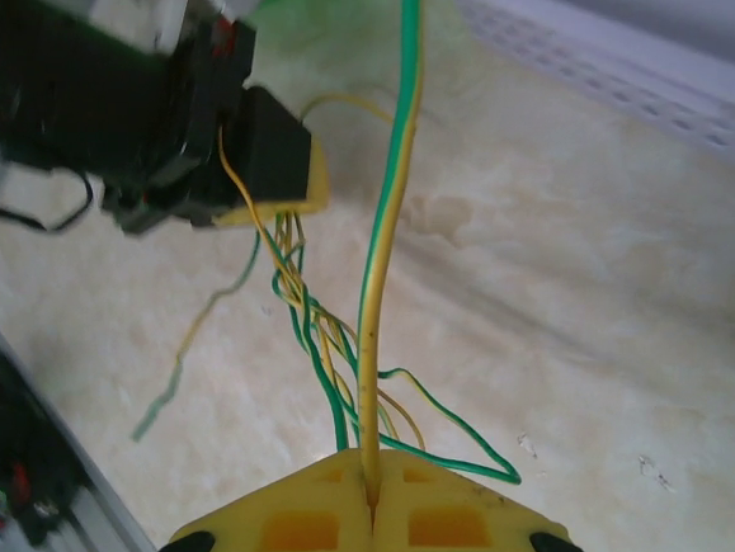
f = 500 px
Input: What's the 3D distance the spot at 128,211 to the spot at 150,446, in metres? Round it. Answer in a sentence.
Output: The 3D distance between the spot at 128,211 and the spot at 150,446 comes to 0.20 m.
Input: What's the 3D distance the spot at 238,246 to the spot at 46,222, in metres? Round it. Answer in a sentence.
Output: The 3D distance between the spot at 238,246 and the spot at 46,222 comes to 0.27 m.
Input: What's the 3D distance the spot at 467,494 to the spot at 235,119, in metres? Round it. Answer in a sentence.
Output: The 3D distance between the spot at 467,494 and the spot at 235,119 comes to 0.20 m.
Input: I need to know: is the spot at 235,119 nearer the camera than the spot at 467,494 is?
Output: No
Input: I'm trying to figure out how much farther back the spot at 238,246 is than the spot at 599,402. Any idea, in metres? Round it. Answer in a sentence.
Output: The range offset of the spot at 238,246 beyond the spot at 599,402 is 0.14 m.
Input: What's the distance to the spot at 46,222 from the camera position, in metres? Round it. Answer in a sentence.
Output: From the lens, the spot at 46,222 is about 0.50 m away.
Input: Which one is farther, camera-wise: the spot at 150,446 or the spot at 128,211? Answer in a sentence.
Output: When the spot at 150,446 and the spot at 128,211 are compared by camera distance, the farther is the spot at 150,446.
